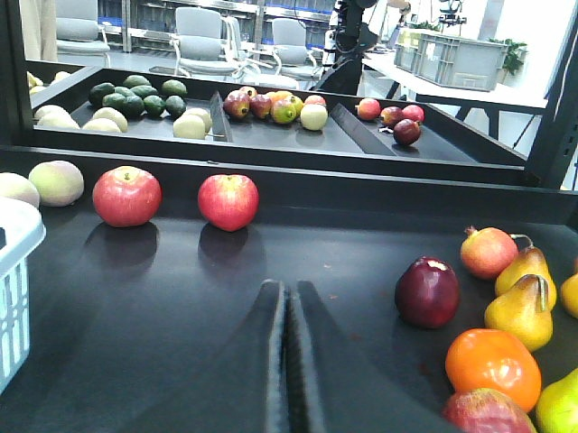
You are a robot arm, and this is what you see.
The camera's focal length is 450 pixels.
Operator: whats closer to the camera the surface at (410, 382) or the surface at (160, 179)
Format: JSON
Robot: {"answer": "surface at (410, 382)"}
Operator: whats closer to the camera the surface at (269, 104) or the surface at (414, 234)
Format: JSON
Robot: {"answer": "surface at (414, 234)"}
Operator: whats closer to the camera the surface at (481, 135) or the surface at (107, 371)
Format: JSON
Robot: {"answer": "surface at (107, 371)"}
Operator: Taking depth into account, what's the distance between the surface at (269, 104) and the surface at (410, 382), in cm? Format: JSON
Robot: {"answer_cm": 106.9}
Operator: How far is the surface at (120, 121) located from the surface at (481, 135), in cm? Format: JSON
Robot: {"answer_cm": 97.8}
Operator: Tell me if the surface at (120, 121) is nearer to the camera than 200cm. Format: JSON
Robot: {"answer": true}
